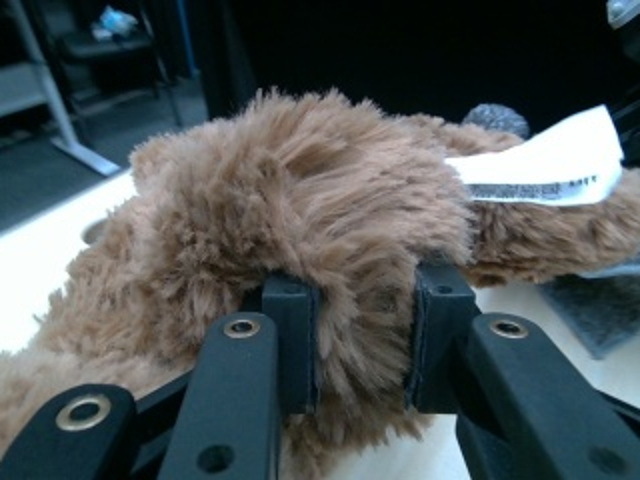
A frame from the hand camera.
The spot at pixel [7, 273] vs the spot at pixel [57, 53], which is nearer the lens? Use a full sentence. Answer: The spot at pixel [7, 273] and the spot at pixel [57, 53] differ in depth, and the closer of them is the spot at pixel [7, 273].
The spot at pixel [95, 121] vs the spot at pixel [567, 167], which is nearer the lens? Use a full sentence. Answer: The spot at pixel [95, 121] and the spot at pixel [567, 167] differ in depth, and the closer of them is the spot at pixel [567, 167].
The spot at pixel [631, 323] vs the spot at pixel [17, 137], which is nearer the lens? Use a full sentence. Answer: The spot at pixel [631, 323] and the spot at pixel [17, 137] differ in depth, and the closer of them is the spot at pixel [631, 323].
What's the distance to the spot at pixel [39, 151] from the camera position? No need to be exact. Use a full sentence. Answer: Along the camera's viewing axis, the spot at pixel [39, 151] is 7 feet out.
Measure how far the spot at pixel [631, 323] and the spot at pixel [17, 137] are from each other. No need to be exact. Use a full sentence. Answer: distance from the spot at pixel [631, 323] to the spot at pixel [17, 137] is roughly 8 feet
